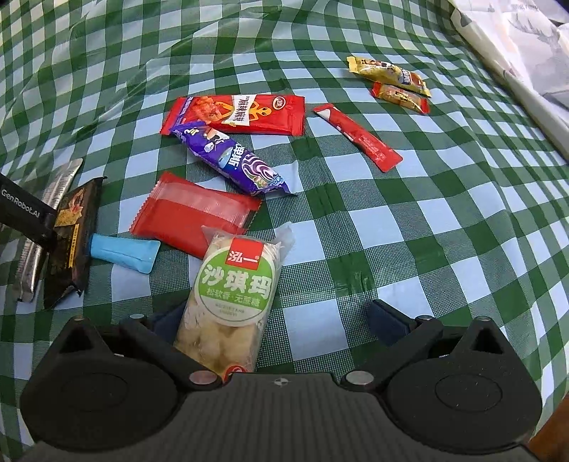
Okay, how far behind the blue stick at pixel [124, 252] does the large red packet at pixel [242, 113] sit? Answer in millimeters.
70
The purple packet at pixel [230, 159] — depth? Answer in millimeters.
182
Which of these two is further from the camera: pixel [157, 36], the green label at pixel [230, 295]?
pixel [157, 36]
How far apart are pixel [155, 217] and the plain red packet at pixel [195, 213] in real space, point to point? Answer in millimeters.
32
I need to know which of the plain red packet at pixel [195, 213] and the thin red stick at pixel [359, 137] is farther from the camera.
thin red stick
